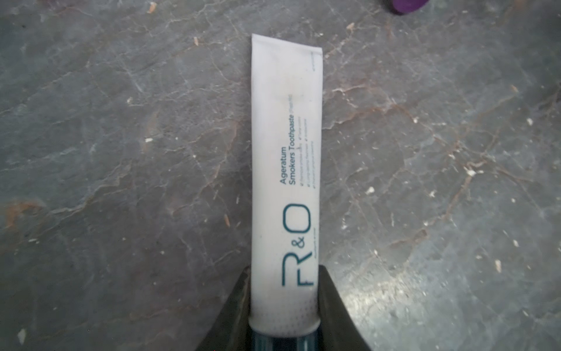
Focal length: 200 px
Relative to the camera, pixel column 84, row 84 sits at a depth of 0.122 m.
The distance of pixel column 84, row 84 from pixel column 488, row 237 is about 0.268 m.
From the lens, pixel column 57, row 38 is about 0.126 m away.
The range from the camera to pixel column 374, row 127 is 0.131 m.
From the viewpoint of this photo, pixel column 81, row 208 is 0.109 m away.
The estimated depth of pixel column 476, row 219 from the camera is 0.124 m.
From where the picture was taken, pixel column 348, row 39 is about 0.142 m away.
